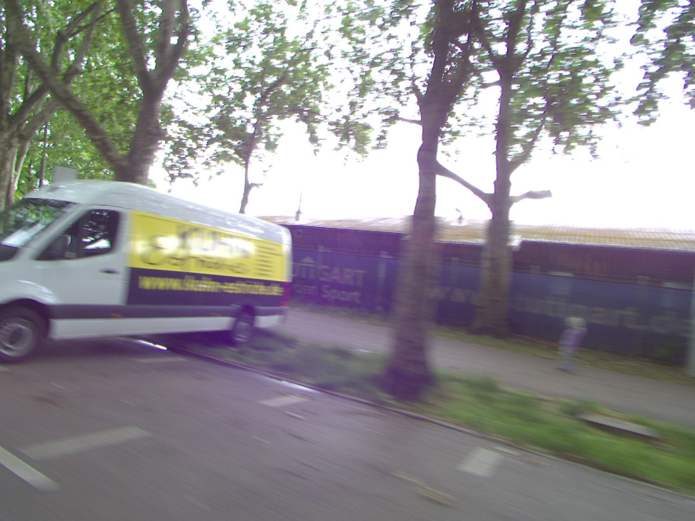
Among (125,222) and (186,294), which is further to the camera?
(186,294)

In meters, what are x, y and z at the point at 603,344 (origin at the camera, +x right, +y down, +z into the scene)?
(7.12, 2.27, 12.90)

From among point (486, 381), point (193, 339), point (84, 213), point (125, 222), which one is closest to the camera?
point (84, 213)

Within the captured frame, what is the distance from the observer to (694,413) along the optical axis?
7683 millimetres

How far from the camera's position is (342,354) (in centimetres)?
882

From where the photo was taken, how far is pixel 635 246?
16.8 metres

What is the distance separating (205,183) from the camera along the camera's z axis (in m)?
21.2

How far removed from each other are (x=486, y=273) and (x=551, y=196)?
182 inches

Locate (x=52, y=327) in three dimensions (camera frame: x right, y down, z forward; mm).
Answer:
(-3906, 855, 5621)

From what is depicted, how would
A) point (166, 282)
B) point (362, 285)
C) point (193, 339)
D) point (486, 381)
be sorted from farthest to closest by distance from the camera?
1. point (362, 285)
2. point (193, 339)
3. point (486, 381)
4. point (166, 282)

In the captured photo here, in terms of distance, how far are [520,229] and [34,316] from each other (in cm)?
1955

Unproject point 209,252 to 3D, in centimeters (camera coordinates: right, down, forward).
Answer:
(-252, -14, 796)

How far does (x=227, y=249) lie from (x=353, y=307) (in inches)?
338

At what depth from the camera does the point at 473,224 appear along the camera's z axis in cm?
2270

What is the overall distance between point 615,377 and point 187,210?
9406 millimetres

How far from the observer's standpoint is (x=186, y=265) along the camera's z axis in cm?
744

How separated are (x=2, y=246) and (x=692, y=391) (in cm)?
1220

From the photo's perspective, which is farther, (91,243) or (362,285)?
(362,285)

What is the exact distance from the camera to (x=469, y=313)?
14608 mm

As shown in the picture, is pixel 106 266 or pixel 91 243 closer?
pixel 106 266

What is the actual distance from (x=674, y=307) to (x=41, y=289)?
46.5 feet

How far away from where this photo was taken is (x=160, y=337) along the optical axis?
8724 millimetres

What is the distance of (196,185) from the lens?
20.7 metres
